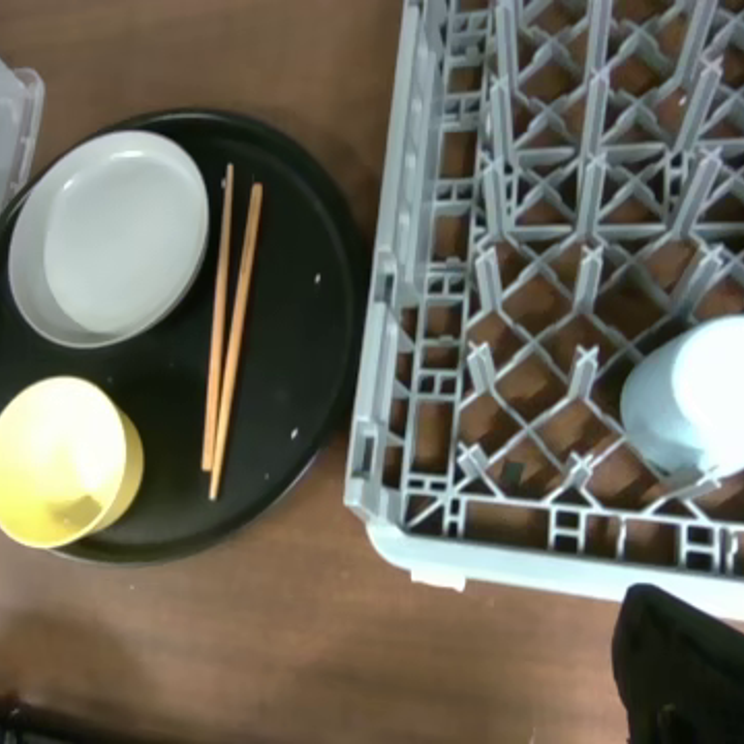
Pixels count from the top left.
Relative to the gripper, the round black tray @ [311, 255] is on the right.
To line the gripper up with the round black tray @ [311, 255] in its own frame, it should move 1.3 centimeters right and 5.7 centimeters down.
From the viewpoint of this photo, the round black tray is 49.6 centimeters away.
